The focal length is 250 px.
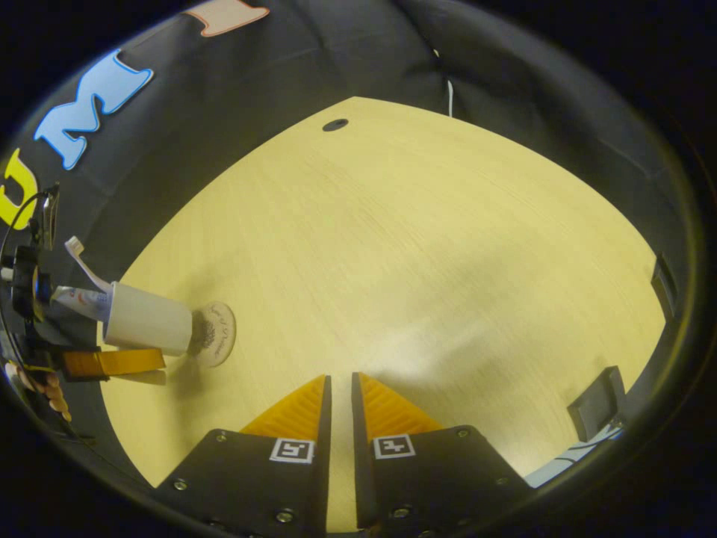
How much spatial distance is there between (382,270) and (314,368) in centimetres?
11.8

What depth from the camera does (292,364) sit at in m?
0.209

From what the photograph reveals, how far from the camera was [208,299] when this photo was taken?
0.952ft

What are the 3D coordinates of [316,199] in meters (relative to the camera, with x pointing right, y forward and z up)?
(-0.053, 0.313, 0.106)

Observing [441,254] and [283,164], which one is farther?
[283,164]

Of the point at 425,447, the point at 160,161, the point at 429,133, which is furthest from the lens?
the point at 160,161

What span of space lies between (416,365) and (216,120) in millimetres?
615

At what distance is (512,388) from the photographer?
0.138 m

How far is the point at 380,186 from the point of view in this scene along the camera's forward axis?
0.285 m

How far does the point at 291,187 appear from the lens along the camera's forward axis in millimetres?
350

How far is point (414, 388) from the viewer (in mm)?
166

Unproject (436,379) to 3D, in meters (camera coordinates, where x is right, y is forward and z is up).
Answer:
(0.063, 0.165, -0.093)

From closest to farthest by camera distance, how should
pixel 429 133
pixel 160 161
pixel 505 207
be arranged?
pixel 505 207 < pixel 429 133 < pixel 160 161

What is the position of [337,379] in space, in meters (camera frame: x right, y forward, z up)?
(-0.016, 0.189, -0.105)

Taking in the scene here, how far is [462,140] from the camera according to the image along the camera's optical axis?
0.949 ft

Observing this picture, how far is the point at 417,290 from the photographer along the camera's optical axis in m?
0.206

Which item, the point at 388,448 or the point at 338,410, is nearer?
the point at 388,448

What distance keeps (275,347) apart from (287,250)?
0.421 ft

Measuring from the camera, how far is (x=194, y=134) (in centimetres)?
37.8

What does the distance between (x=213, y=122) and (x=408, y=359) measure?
1.991 feet

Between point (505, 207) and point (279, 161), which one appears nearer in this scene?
point (505, 207)

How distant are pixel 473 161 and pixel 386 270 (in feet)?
0.659

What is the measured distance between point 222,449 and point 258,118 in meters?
0.634
